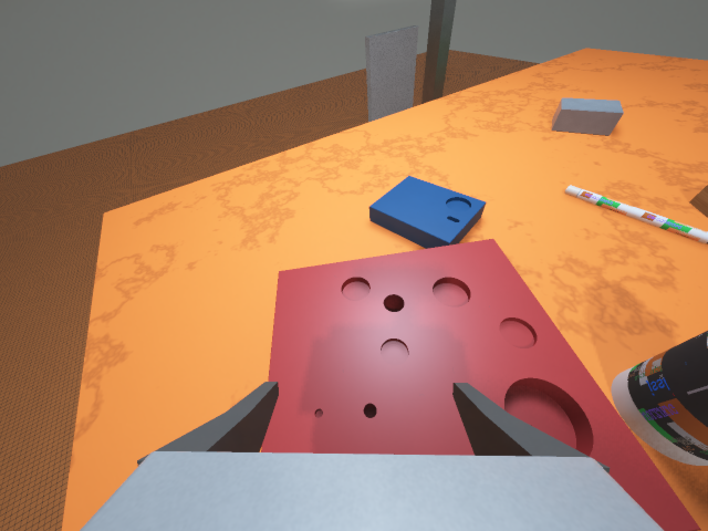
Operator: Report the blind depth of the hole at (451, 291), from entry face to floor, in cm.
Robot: 0.8 cm
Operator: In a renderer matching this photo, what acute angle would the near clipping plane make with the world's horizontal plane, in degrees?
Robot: 41 degrees
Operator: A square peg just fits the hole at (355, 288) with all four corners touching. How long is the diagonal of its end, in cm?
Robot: 2.4 cm
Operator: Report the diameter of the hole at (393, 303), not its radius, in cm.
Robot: 1.6 cm
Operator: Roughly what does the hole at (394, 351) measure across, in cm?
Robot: 1.9 cm
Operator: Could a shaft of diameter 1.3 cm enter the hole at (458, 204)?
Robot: yes
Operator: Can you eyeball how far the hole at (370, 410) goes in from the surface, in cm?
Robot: 1.1 cm
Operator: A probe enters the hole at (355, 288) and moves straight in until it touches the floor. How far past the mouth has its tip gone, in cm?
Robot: 0.7 cm
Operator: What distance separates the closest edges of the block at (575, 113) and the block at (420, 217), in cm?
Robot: 26.0 cm
